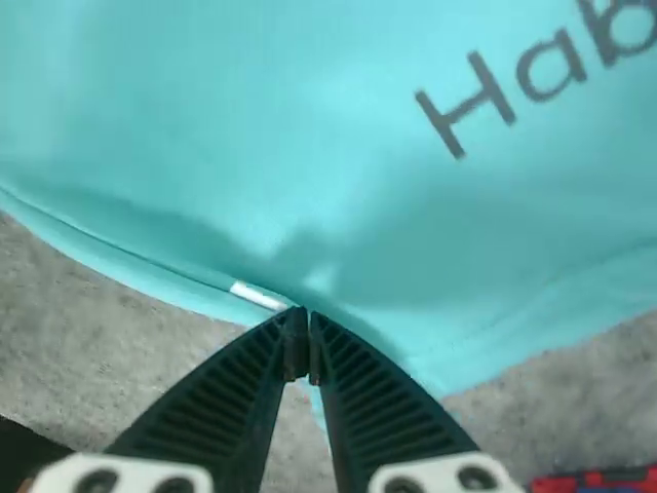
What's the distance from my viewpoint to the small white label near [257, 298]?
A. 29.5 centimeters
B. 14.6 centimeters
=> B
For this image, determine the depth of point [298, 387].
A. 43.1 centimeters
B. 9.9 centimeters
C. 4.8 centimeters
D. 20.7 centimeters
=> D
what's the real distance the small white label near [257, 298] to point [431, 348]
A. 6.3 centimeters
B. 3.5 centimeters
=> A
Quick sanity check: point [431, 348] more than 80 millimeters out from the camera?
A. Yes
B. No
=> A
